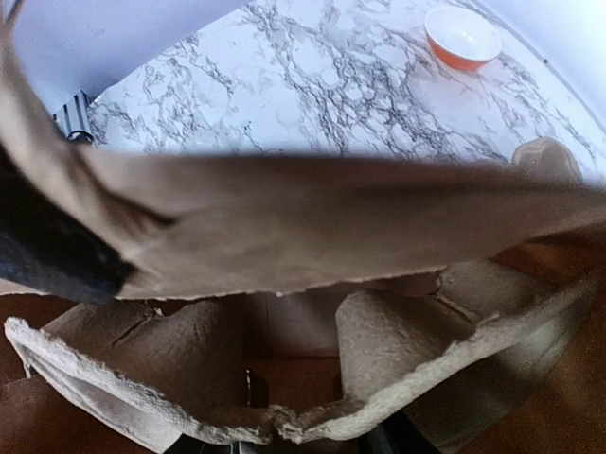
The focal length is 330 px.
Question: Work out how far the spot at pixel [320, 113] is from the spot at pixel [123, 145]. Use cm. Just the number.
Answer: 30.0

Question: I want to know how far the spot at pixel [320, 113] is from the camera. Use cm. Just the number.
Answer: 41.3

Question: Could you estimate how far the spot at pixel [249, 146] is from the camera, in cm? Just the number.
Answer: 41.2

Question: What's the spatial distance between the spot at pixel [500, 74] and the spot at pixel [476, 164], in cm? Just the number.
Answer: 18.7

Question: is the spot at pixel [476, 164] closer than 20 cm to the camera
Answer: no

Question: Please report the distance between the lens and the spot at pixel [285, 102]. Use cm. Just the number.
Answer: 42.4

